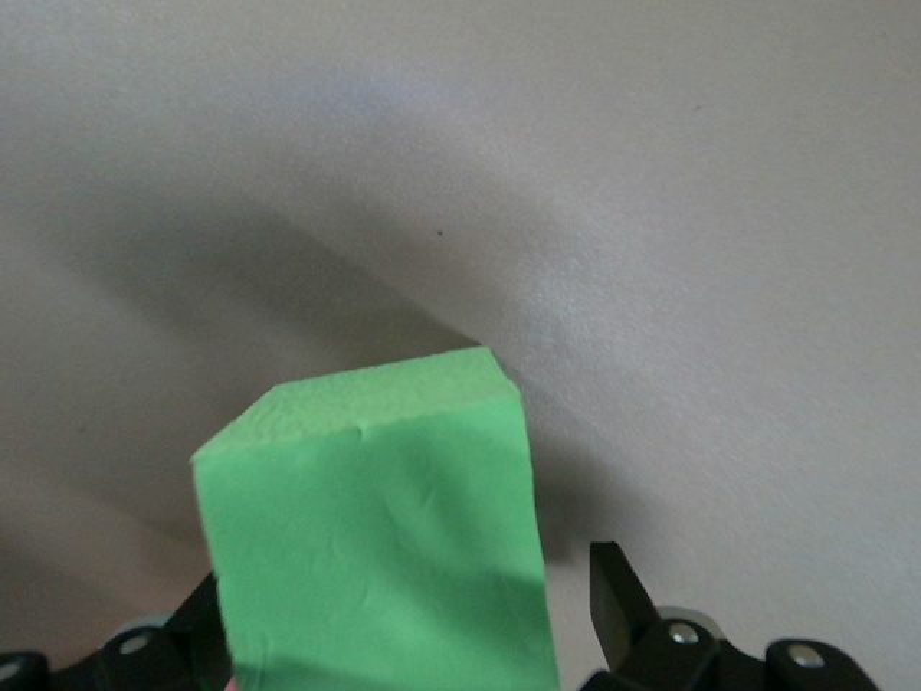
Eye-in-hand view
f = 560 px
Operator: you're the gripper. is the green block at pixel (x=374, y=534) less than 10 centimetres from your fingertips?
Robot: Yes.
